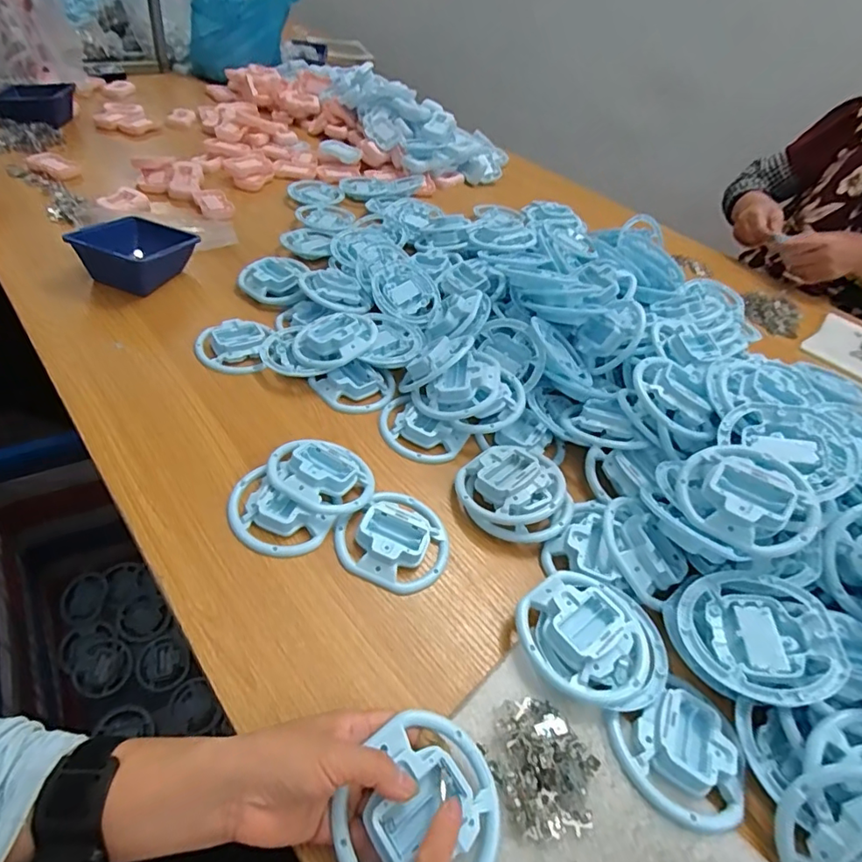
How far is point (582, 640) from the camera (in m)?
0.403
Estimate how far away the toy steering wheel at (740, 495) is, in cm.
45.4
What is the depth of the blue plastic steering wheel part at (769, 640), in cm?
40.9
